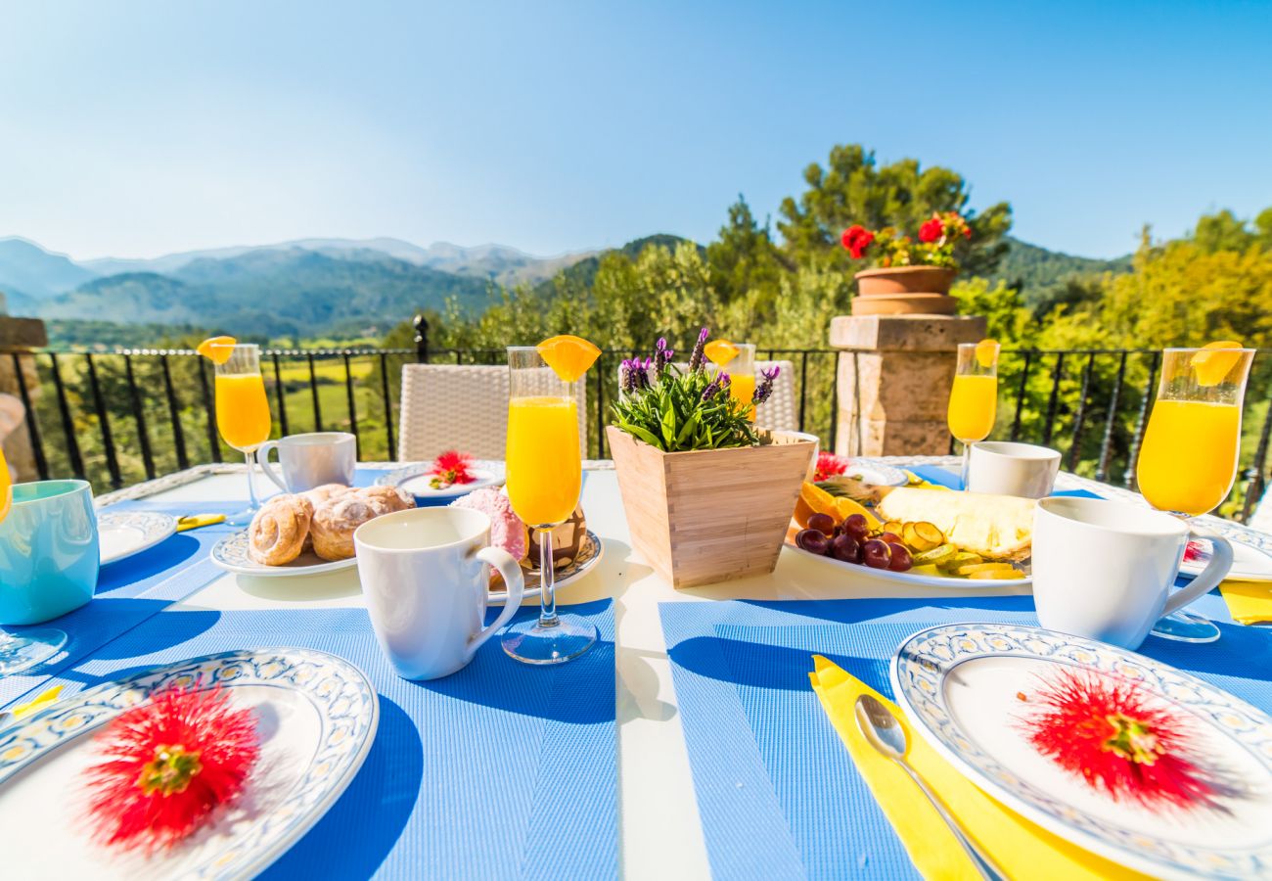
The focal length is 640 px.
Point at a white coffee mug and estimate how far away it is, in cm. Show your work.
Pixel: (1114, 568)
Opposite edges: (1033, 563), (1226, 571)
Size in pixels = √((1226 - 1033)² + (571 - 563)²) = 193 px
Real size ≈ 11.6 cm
Depth = focal length · real size / size in pixels = 640 · 11.6 / 193 = 38.5 cm
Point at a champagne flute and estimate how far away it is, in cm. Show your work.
Pixel: (543, 494)
Opposite edges: (533, 347), (551, 662)
Size in pixels = √((551 - 533)² + (662 - 347)²) = 316 px
Real size ≈ 22.3 cm
Depth = focal length · real size / size in pixels = 640 · 22.3 / 316 = 45.2 cm
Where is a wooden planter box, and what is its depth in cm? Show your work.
Pixel: (710, 504)
Opposite edges: (623, 507), (794, 502)
Size in pixels = √((794 - 623)² + (507 - 502)²) = 171 px
Real size ≈ 12.7 cm
Depth = focal length · real size / size in pixels = 640 · 12.7 / 171 = 47.5 cm
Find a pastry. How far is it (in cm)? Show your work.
Pixel: (350, 518)
Opposite edges: (313, 541), (394, 489)
Size in pixels = √((394 - 313)² + (541 - 489)²) = 96 px
Real size ≈ 7.7 cm
Depth = focal length · real size / size in pixels = 640 · 7.7 / 96 = 51.3 cm
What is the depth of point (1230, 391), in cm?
47.0
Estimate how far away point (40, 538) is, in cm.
41.8
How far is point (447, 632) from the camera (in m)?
0.37
